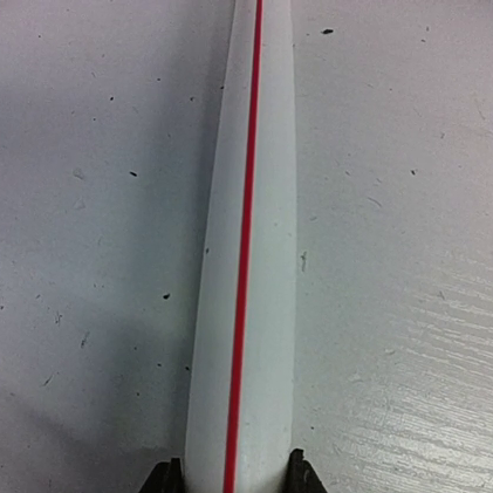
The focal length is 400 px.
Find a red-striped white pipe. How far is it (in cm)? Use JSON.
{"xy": [238, 444], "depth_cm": 9.0}
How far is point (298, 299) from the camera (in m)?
0.115
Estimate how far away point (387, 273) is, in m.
0.114
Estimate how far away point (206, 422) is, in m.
0.096
